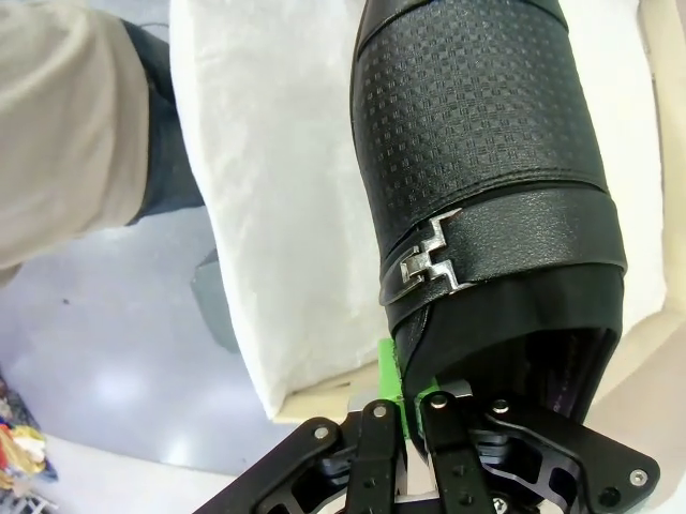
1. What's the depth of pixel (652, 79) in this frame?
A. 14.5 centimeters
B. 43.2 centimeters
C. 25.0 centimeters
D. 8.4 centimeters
C. 25.0 centimeters
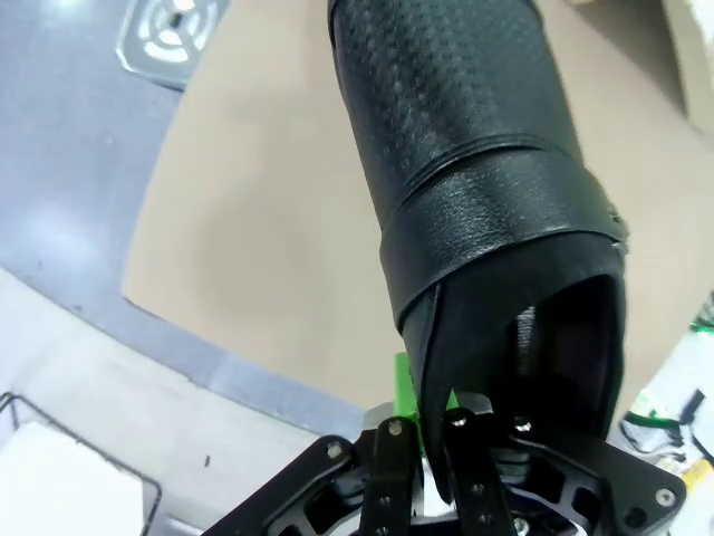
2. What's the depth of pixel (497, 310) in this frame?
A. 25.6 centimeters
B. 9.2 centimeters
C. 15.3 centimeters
B. 9.2 centimeters
